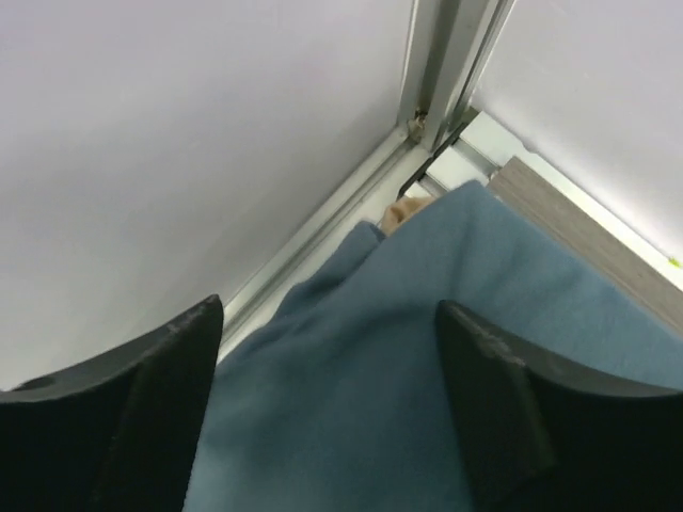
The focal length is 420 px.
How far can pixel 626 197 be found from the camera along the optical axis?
0.206 m

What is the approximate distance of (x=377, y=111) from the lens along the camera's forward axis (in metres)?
0.204

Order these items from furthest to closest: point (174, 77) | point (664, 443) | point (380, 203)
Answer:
point (380, 203), point (174, 77), point (664, 443)

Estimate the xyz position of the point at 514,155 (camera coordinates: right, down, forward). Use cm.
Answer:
(9.2, -5.5, 22.1)

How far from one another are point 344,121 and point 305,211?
5.9 centimetres

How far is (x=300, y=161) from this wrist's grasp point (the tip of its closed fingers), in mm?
69

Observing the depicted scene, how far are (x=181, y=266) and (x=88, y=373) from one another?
91 mm

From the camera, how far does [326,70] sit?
147mm

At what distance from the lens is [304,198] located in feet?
0.698

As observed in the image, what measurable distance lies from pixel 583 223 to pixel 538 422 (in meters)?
0.170

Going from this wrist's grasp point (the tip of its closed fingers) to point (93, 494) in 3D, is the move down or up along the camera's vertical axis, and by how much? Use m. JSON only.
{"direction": "down", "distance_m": 0.022}

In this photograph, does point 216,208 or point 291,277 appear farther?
point 291,277

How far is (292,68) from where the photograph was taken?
0.132 m

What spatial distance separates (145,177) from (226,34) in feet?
0.146

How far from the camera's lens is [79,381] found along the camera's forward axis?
0.252ft

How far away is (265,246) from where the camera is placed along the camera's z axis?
0.718 feet

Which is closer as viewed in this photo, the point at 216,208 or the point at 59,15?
the point at 59,15

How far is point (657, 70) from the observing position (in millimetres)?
144

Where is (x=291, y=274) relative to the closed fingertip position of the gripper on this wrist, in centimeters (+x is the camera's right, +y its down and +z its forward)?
(-2.6, -0.9, 9.2)

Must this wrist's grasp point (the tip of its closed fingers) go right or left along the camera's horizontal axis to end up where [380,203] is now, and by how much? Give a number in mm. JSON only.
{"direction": "right", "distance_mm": 25}

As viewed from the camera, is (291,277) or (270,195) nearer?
(270,195)

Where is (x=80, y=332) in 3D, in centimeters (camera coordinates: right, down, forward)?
(-9.4, 2.6, 14.8)

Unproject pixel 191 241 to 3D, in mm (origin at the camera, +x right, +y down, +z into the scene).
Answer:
(-58, -6, 161)

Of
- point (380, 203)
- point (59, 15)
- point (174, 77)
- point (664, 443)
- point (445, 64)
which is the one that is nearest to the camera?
point (664, 443)

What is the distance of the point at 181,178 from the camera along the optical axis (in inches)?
5.10

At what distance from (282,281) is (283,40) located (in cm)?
14.5

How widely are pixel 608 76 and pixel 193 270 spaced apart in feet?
0.604
